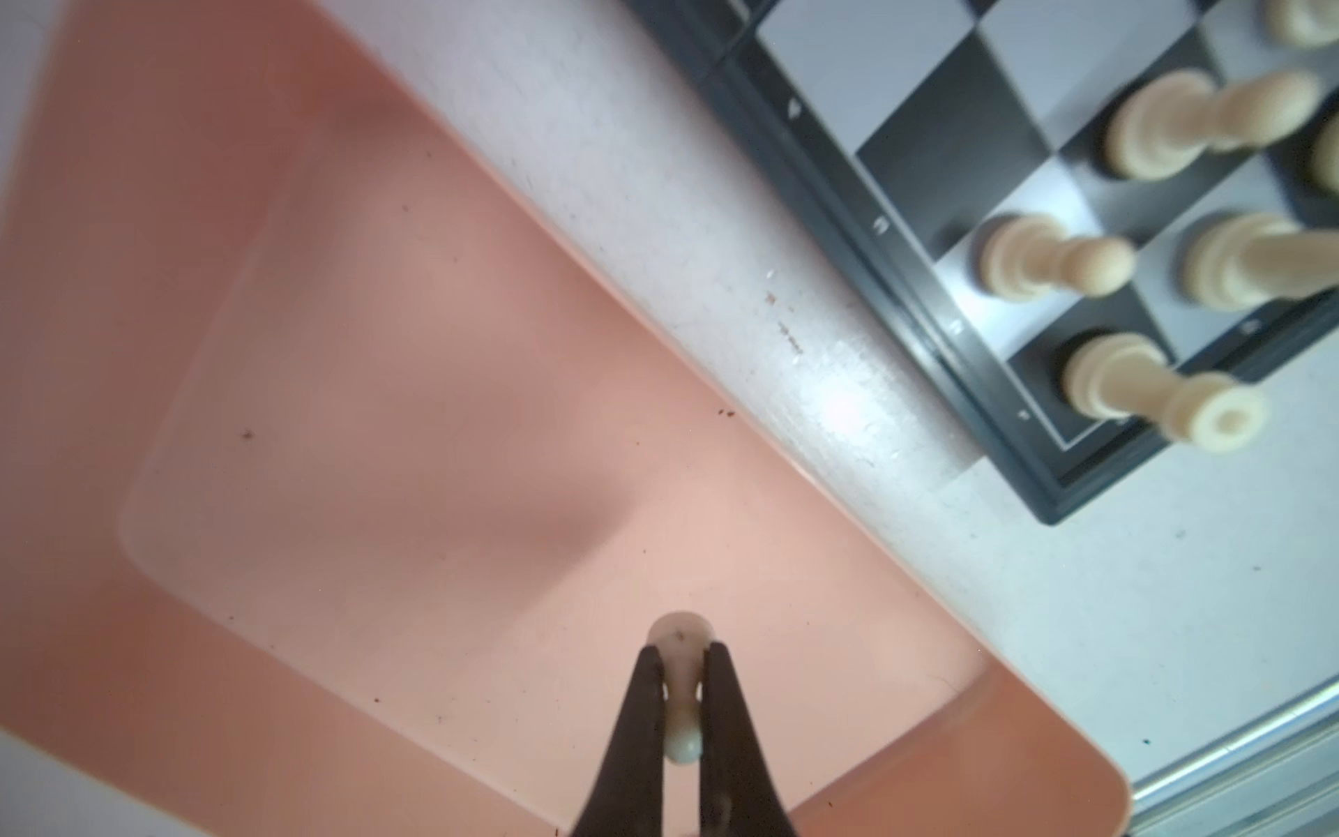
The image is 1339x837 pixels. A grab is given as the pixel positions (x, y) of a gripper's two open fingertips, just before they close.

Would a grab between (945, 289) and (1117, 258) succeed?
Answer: Yes

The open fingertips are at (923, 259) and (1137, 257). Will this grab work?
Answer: Yes

